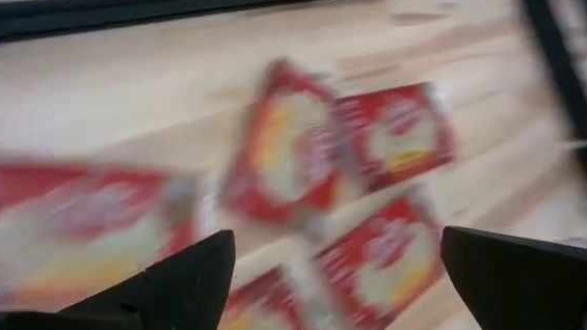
The estimated width of the packet at pixel x=394, y=126 is 10.6 centimetres.
